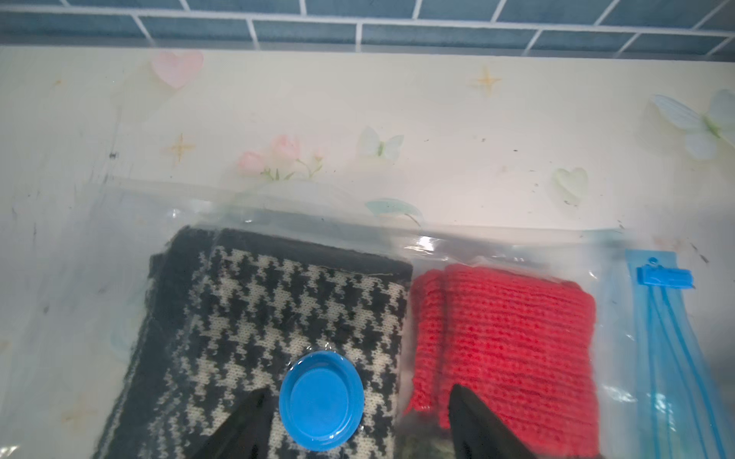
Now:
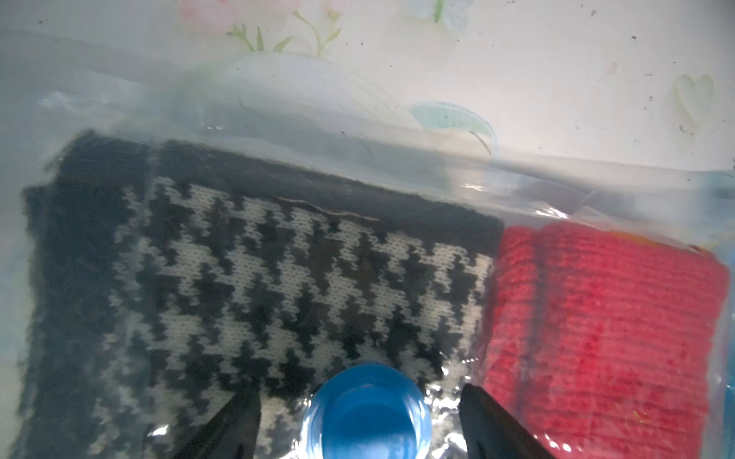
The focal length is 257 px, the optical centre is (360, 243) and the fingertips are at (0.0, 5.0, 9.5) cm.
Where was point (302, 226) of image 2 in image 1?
[288, 269]
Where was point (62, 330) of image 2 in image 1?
[157, 327]
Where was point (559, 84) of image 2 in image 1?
[465, 181]
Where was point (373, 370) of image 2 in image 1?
[326, 355]
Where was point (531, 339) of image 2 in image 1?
[443, 344]
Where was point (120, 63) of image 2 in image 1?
[206, 192]
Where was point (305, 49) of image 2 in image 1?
[302, 176]
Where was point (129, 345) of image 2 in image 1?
[190, 333]
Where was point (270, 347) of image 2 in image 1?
[265, 339]
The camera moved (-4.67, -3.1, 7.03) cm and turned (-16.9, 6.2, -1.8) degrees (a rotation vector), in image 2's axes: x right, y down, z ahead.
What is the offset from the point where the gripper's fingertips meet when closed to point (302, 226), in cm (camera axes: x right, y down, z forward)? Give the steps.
In image 1: (288, 269)
Lens distortion: small
Corrected for the turn = (288, 269) rotated by (16.9, -6.2, 1.8) degrees = (256, 189)
Parallax in x = 256 - 302 = -46 px
Pixels from centre = 256 - 360 = -104 px
Depth = (focal length · move right - pixels from centre · move ahead) / parallax = (257 · (-4.67) - (-104) · 7.03) / (-46) = (-1200.19 - (-731.12)) / (-46) = -469.07 / (-46) = 10.2 cm
Right of the camera = (x - centre x) · depth / focal length = (302 - 360) · 10.2 / 257 = -2.3 cm
Down from the camera = (y - centre y) · depth / focal length = (226 - 243) · 10.2 / 257 = -0.7 cm
From the fingertips = (right, down, depth) - fingertips = (-2.3, -0.7, 10.2) - (0.0, 5.0, 9.5) = (-2.3, -5.7, 0.7) cm
Between the fingers? no
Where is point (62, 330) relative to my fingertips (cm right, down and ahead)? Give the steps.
In image 1: (157, 327)
Lens distortion: small
Corrected for the turn = (157, 327) rotated by (16.9, -6.2, 1.8) degrees = (118, 245)
Parallax in y = 245 - 330 = -85 px
Pixels from centre = 245 - 243 = 2 px
Depth = (focal length · move down - pixels from centre · move ahead) / parallax = (257 · (-3.1) - 2 · 7.03) / (-85) = (-796.7 - 14.06) / (-85) = -810.76 / (-85) = 9.5 cm
Right of the camera ≈ -11.1 cm
Down from the camera ≈ 3.0 cm
From the fingertips = (right, down, depth) - fingertips = (-11.1, 3.0, 9.5) - (0.0, 5.0, 9.5) = (-11.1, -2.0, 0.0) cm
Between the fingers? no
